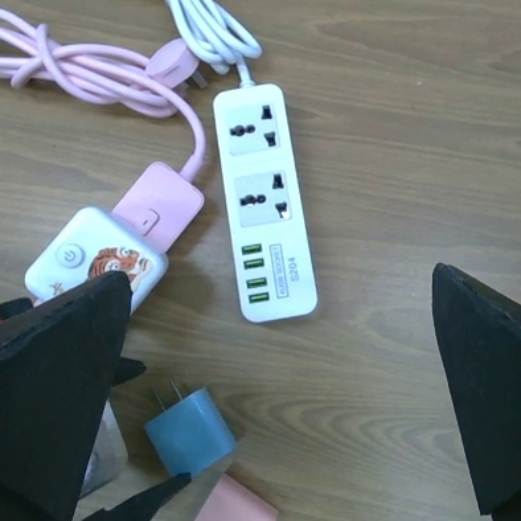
The plug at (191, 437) is the goal: which vertical direction on screen gets the white power strip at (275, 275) there? -> down
Horizontally in the frame, is the plug to the right or left of the hand? -> left
For the plug, the stationary target, which direction must the white power strip be moved horizontally in the image? -> left
